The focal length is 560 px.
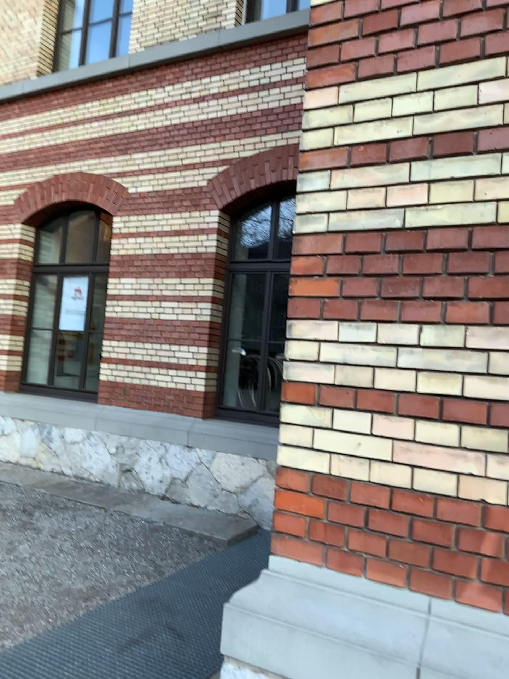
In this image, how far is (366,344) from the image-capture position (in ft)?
5.71

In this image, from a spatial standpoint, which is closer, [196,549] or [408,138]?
[408,138]

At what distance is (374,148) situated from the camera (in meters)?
1.78

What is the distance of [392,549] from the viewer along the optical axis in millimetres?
1647

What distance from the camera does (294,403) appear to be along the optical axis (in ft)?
6.05

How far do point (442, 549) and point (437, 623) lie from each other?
0.20 m

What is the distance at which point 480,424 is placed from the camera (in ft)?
5.12

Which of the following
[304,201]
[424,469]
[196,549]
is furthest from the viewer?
[196,549]

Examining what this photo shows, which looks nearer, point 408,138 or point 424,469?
point 424,469

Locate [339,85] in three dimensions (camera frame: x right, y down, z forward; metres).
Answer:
(0.28, -0.82, 1.85)

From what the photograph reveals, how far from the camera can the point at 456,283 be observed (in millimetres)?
1628

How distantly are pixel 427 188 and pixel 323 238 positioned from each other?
13.8 inches

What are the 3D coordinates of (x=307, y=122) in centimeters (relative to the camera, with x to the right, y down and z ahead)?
(18, -72, 192)

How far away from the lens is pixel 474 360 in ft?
5.20

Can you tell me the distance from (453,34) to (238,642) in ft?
6.41

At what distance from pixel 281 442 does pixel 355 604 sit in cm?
53

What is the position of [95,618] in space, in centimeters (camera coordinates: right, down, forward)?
(-98, 176, 347)

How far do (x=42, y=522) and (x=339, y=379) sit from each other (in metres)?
4.17

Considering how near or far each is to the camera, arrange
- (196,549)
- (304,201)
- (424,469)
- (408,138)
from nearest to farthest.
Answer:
(424,469) < (408,138) < (304,201) < (196,549)

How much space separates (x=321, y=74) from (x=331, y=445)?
123cm

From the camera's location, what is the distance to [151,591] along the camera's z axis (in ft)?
12.8

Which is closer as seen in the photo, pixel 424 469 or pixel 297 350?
pixel 424 469

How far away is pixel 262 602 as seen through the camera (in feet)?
5.74
